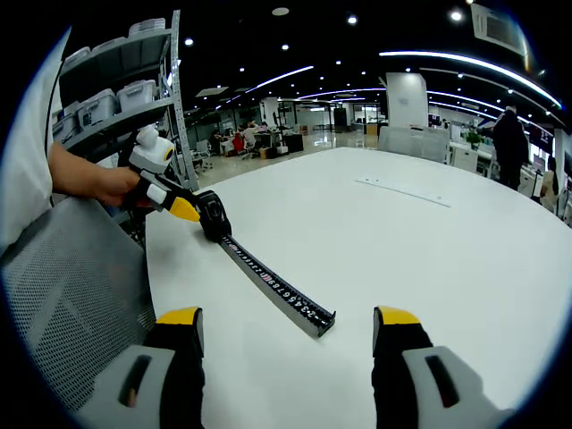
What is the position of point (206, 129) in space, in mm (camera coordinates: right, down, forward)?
(-2670, -2982, 5188)

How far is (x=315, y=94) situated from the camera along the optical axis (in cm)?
520.0

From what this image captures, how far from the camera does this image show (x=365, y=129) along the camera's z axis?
5177mm

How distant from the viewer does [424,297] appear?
0.17 meters

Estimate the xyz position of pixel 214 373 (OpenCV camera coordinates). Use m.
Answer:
(-0.073, 0.147, 0.127)

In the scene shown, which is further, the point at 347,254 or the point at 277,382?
the point at 347,254

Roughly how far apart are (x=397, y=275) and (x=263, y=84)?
6353mm

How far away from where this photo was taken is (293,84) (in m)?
5.08

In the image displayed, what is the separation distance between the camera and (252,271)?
9.46 inches

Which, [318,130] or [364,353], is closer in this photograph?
[364,353]

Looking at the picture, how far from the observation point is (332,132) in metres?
5.30

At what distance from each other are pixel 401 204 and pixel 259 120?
20.677 ft

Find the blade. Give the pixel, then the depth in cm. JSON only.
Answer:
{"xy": [272, 284], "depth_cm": 21.7}

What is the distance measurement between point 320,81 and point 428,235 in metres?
6.57

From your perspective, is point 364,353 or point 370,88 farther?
point 370,88

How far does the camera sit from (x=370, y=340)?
146mm

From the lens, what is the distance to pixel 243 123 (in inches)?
219.19

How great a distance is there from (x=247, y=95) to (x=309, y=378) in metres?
6.79
